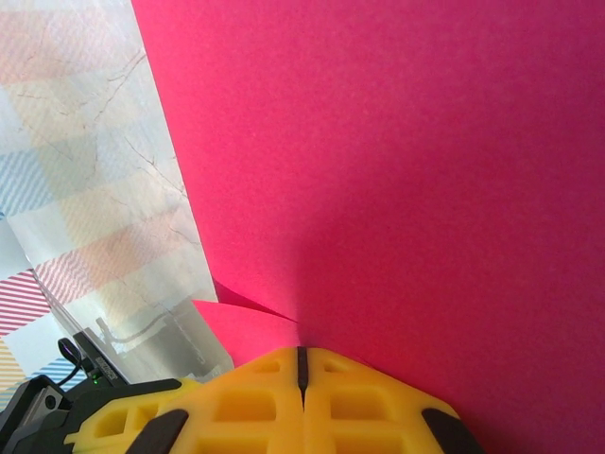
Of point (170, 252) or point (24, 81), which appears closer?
point (170, 252)

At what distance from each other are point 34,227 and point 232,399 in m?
0.366

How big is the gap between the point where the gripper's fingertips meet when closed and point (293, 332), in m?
0.009

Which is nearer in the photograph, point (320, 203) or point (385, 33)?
point (385, 33)

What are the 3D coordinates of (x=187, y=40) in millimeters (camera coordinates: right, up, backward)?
(-22, 37, -72)

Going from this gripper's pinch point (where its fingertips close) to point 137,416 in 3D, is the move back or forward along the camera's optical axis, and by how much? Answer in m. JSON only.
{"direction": "forward", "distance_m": 0.041}

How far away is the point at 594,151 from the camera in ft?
0.125

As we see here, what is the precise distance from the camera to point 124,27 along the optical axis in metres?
0.090

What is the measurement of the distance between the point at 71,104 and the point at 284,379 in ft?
0.425

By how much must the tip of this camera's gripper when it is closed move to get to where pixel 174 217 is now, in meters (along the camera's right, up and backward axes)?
(-0.040, 0.039, -0.023)

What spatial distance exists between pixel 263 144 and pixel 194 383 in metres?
0.112

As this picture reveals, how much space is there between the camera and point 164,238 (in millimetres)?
130

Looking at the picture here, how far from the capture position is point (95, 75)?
0.113 meters

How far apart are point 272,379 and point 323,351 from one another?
0.017 m

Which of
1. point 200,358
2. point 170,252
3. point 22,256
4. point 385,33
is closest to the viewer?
point 385,33

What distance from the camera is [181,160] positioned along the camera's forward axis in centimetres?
9.5

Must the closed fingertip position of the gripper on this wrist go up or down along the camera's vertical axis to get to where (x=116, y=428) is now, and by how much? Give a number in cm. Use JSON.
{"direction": "down", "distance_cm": 3.8}

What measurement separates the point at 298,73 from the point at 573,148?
0.038 m

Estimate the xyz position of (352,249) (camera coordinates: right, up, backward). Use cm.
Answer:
(1.0, -0.4, -6.7)

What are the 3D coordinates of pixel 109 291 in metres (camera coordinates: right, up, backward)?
(-0.119, -0.040, -0.232)

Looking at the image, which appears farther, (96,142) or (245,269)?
(96,142)

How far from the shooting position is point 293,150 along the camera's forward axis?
6.6 cm

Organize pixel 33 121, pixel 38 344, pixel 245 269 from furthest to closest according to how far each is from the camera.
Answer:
pixel 38 344 > pixel 33 121 > pixel 245 269

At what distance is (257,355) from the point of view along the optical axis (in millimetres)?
116

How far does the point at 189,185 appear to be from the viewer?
0.320 ft

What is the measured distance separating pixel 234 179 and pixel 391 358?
0.163 feet

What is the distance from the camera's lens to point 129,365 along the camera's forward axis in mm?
302
